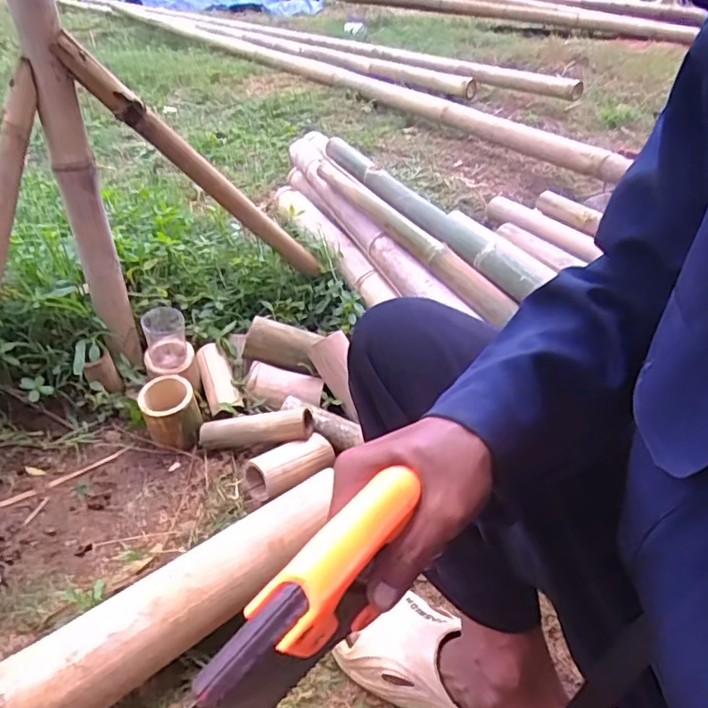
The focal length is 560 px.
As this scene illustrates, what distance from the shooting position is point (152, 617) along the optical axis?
56.1cm

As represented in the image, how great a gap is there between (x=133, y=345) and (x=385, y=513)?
0.793 metres

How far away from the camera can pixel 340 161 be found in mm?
1222

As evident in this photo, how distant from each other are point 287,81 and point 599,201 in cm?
128.6

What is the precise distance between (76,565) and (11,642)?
4.25 inches

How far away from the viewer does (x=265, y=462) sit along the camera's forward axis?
2.583 feet

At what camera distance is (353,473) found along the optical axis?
0.999 feet

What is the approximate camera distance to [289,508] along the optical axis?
0.706 metres

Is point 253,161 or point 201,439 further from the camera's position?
point 253,161

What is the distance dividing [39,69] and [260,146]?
1.025 metres

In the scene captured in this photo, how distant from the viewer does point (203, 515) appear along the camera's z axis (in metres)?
0.766

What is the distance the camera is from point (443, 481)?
0.963 ft

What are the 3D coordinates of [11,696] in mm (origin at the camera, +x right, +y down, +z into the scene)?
(-293, 293, 475)

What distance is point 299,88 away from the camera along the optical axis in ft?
6.747

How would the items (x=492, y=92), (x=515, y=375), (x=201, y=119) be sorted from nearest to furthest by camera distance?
(x=515, y=375) → (x=201, y=119) → (x=492, y=92)

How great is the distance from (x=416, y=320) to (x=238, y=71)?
2.114 metres

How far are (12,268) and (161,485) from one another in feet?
1.363

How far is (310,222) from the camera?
1151 millimetres

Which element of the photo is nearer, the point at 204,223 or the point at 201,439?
the point at 201,439

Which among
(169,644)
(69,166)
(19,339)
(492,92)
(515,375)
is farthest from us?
(492,92)

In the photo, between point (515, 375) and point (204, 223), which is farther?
point (204, 223)

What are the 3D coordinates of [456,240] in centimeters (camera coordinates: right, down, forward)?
(18.3, -20.4, 100.0)

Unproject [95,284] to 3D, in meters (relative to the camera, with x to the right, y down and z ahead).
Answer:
(-0.422, -0.114, 0.910)
